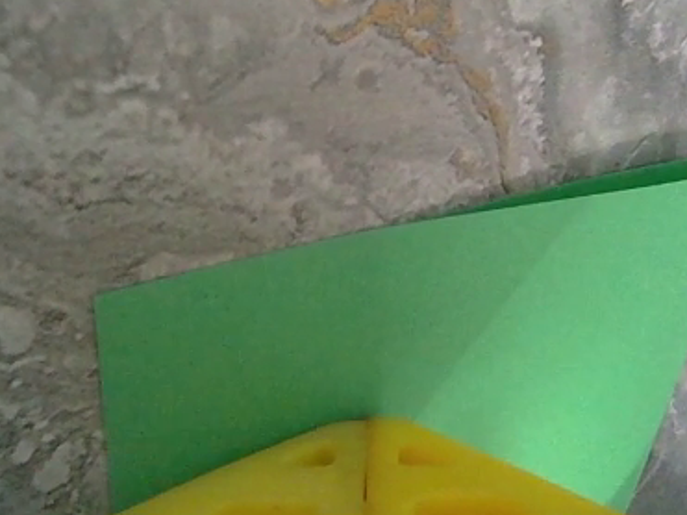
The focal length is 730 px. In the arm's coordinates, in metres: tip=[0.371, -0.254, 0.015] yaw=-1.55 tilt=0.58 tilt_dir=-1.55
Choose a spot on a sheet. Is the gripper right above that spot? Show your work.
Sheet: at (489, 317)
Spot straight below the gripper: (357, 458)
Gap right in the picture ≈ 0.019 m
Gap up in the picture ≈ 0.016 m
Picture right, in the arm's axes = (cos(yaw), sin(yaw)) = (cos(-1.55), sin(-1.55)) = (0.021, -1.000)
Picture up, in the arm's axes = (-sin(yaw), cos(yaw)) = (1.000, 0.021)
Move = gap right × picture right + gap up × picture up = 0.019 × (0.021, -1.000) + 0.016 × (1.000, 0.021) = (0.016, -0.019) m
New position = tip + move = (0.371, -0.254) + (0.016, -0.019) = (0.387, -0.273) m
Length of the move = √(0.016² + (-0.019)²) = 0.025 m
Lined up (within 0.02 m)? 0.025 ≥ 0.02, so no
